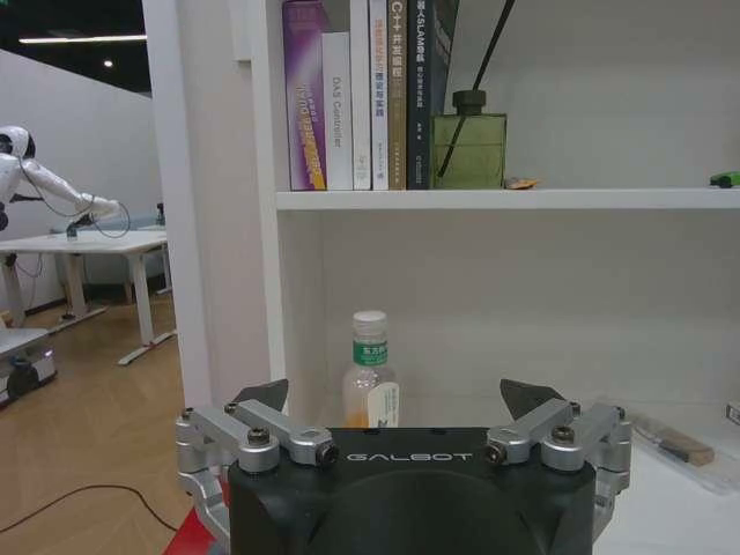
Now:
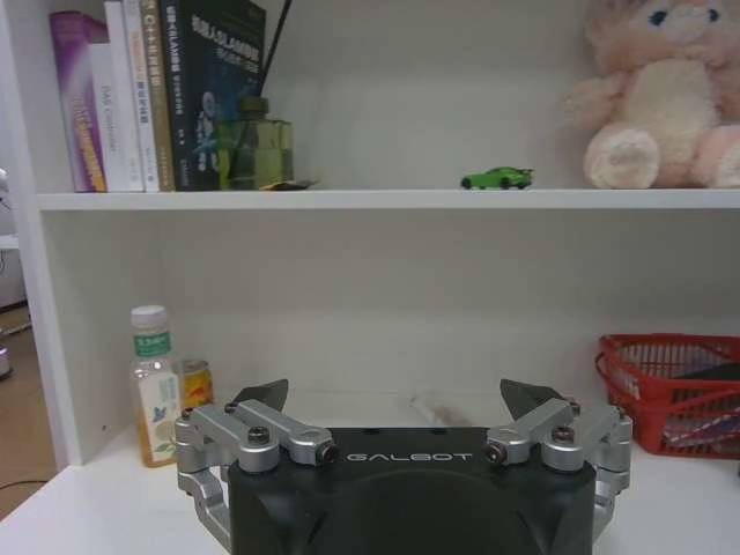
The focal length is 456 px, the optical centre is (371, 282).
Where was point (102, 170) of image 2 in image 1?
[323, 167]
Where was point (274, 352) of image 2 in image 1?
[438, 357]
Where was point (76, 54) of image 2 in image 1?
[308, 44]
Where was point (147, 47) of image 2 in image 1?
[391, 36]
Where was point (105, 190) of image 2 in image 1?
[325, 188]
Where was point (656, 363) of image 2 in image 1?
out of view
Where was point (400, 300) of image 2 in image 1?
[577, 303]
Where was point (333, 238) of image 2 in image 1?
[511, 239]
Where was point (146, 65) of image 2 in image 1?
[387, 55]
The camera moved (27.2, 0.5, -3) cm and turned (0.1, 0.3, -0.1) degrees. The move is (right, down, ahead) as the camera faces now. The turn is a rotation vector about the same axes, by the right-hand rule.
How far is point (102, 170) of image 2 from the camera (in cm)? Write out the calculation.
Same point in image 1: (323, 167)
Lens distortion: small
With the camera's turn undone = (323, 167) rotated by (-0.1, -0.3, 0.1) degrees = (321, 168)
Shift in x = 321 − 102 = 219 px
Pixels from centre = 321 − 371 = -50 px
Depth = (focal length × move right − pixels from centre × move ahead) ÷ shift = (456 × 27.2 − (-50) × (-3)) ÷ 219 = (12403.2 − 150) ÷ 219 = 12253.2 ÷ 219 = 56.0 cm
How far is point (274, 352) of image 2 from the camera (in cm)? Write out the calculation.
Same point in image 1: (438, 357)
Lens distortion: small
With the camera's turn undone = (438, 357) rotated by (-0.1, -0.3, 0.1) degrees = (435, 358)
Shift in x = 435 − 274 = 161 px
Pixels from centre = 435 − 371 = 64 px
Depth = (focal length × move right − pixels from centre × move ahead) ÷ shift = (456 × 27.2 − 64 × (-3)) ÷ 161 = (12403.2 − (-192)) ÷ 161 = 12595.2 ÷ 161 = 78.2 cm
